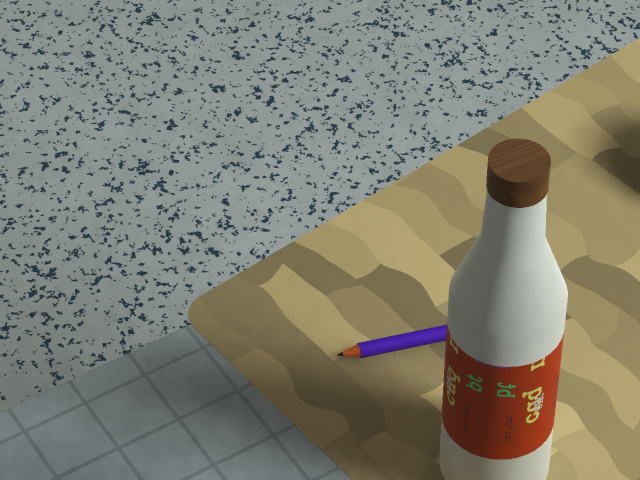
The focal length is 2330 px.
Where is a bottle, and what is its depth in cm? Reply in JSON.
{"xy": [505, 330], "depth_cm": 115.7}
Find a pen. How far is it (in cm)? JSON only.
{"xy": [397, 342], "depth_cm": 132.8}
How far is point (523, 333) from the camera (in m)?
1.158
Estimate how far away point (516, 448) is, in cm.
122.4
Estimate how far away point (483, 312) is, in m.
1.156
